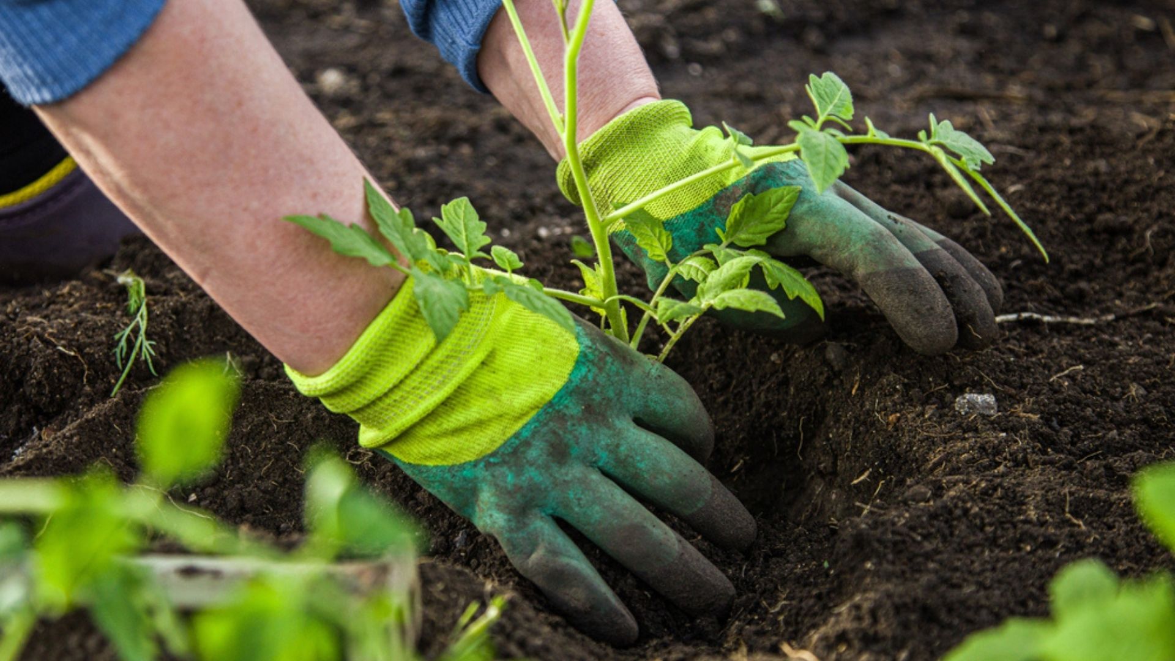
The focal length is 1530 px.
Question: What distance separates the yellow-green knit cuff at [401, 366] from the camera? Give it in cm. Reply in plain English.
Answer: Around 67.7cm.

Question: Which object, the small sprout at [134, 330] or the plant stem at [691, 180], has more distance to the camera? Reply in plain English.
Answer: The farther one is the small sprout.

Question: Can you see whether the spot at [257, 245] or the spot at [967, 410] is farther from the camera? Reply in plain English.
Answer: Farther: the spot at [967, 410]

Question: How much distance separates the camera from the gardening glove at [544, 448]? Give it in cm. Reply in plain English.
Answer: Roughly 69.6cm from the viewpoint.

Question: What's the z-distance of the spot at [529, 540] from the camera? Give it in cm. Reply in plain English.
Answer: Looks like 68.6cm.

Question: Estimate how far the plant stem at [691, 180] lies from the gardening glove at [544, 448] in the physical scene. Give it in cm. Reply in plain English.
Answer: ~13.8cm

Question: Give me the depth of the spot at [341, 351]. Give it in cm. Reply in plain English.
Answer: Maybe 67.7cm.

